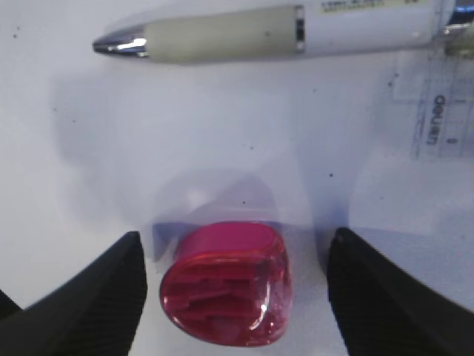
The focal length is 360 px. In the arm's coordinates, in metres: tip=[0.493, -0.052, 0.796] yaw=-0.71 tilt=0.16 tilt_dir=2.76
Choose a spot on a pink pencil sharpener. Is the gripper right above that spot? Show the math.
Pink pencil sharpener: pixel (227, 286)
Going straight down, the gripper lands at: (234, 240)
Offset right in the picture: about 0.000 m
Offset up in the picture: about -0.006 m
Picture right, in the arm's axes = (cos(yaw), sin(yaw)) = (cos(-0.71), sin(-0.71)) = (0.758, -0.652)
Picture up, in the arm's axes = (-sin(yaw), cos(yaw)) = (0.652, 0.758)
Move = offset right * picture right + offset up * picture up = 0.000 * (0.758, -0.652) + (-0.006) * (0.652, 0.758) = (-0.004, -0.005) m
Goal = tip + move = (0.493, -0.052) + (-0.004, -0.005) = (0.489, -0.057) m
Distance to move = sqrt((-0.004)^2 + (-0.005)^2) = 0.006 m
Lined up (within 0.02 m)? 0.006 < 0.02, so yes
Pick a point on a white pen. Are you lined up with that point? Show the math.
White pen: pixel (281, 33)
Going straight down, the gripper lands at: (234, 240)
Offset right in the picture: about 0.011 m
Offset up in the picture: about 0.066 m
Picture right, in the arm's axes = (cos(yaw), sin(yaw)) = (cos(-0.71), sin(-0.71)) = (0.758, -0.652)
Picture up, in the arm's axes = (-sin(yaw), cos(yaw)) = (0.652, 0.758)
Move = offset right * picture right + offset up * picture up = 0.011 * (0.758, -0.652) + 0.066 * (0.652, 0.758) = (0.051, 0.043) m
Goal = tip + move = (0.493, -0.052) + (0.051, 0.043) = (0.544, -0.009) m
Distance to move = sqrt(0.051^2 + 0.043^2) = 0.067 m
Lined up (within 0.02 m)? 0.067 >= 0.02, so no
